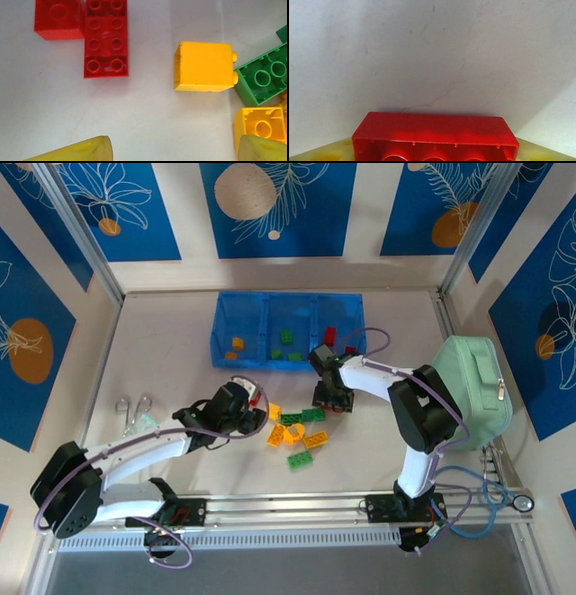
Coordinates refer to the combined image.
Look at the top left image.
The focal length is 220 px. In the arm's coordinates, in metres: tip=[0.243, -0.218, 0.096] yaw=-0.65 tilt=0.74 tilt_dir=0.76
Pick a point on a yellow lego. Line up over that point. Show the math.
Yellow lego: pixel (204, 65)
Where the gripper would land: (160, 139)
Error right in the picture ≈ 0.028 m
Error up in the picture ≈ 0.049 m
Picture right, in the arm's axes = (cos(yaw), sin(yaw)) = (cos(-0.65), sin(-0.65)) = (0.796, -0.605)
Picture up, in the arm's axes = (-sin(yaw), cos(yaw)) = (0.605, 0.796)
Move = error right · picture right + error up · picture up = 0.028 · (0.796, -0.605) + 0.049 · (0.605, 0.796) = (0.052, 0.022) m
Target = tip + move = (0.243, -0.218) + (0.052, 0.022) = (0.295, -0.196) m
Distance to move = √(0.052² + 0.022²) = 0.056 m
Lined up already (within 0.02 m)? 0.056 ≥ 0.02, so no
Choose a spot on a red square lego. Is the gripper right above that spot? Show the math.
Red square lego: pixel (58, 13)
Where the gripper would land: (160, 139)
Error right in the picture ≈ -0.077 m
Error up in the picture ≈ 0.088 m
Picture right, in the arm's axes = (cos(yaw), sin(yaw)) = (cos(-0.65), sin(-0.65)) = (0.796, -0.605)
Picture up, in the arm's axes = (-sin(yaw), cos(yaw)) = (0.605, 0.796)
Move = error right · picture right + error up · picture up = -0.077 · (0.796, -0.605) + 0.088 · (0.605, 0.796) = (-0.008, 0.117) m
Target = tip + move = (0.243, -0.218) + (-0.008, 0.117) = (0.235, -0.101) m
Distance to move = √((-0.008)² + 0.117²) = 0.117 m
Lined up (within 0.02 m)? 0.117 ≥ 0.02, so no
